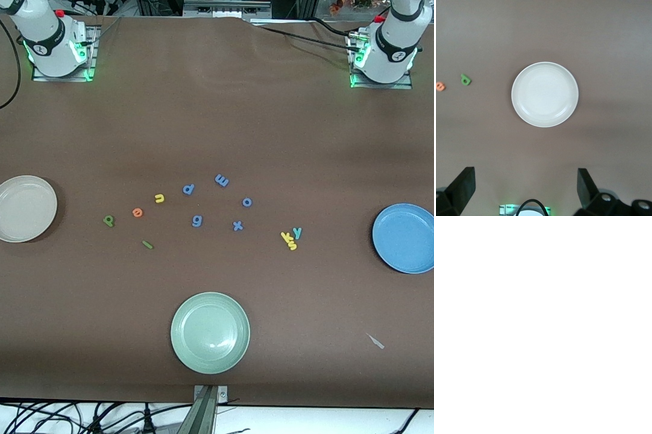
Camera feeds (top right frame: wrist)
**what is distance of the surface at 481,100 to the camera
(Unit: centimetres)**
53.8 centimeters

**Depth of the beige plate seen at 544,94 from the viewer in centimetres?**
53.5 centimeters

**From the viewpoint of this shot, is the surface at 583,152 under 100 centimeters away? Write 1 for yes and 0 for no.**
1

**Camera distance of the surface at 576,100 in centimetres?**
52.5 centimeters

**Estimate how far from the lens the surface at 514,45 is. (Unit: centimetres)**
49.6 centimeters

**Say the depth of the surface at 519,156. (Unit: centimetres)**
59.7 centimeters

**the depth at the surface at 446,92 in centimetres?**
52.7 centimeters

